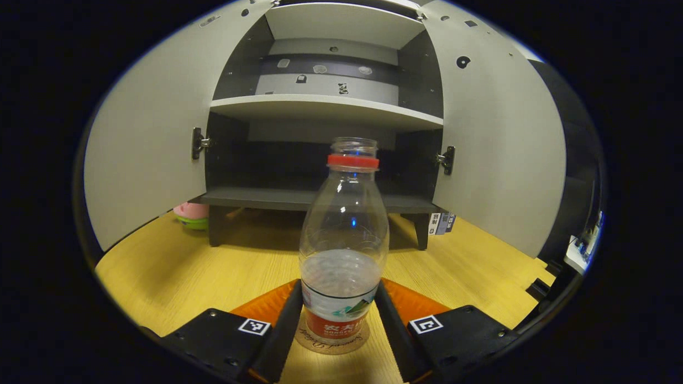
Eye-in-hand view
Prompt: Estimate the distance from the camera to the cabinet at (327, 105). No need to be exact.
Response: ~28 cm

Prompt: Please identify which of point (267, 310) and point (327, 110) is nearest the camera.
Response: point (267, 310)

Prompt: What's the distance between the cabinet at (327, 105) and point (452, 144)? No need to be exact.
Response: ~25 cm

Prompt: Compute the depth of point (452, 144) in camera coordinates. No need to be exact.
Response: ~28 cm

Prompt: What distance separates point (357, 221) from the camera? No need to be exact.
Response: ~10 cm

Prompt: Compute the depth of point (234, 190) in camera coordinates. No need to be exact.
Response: ~31 cm

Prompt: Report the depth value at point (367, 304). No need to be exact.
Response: ~11 cm

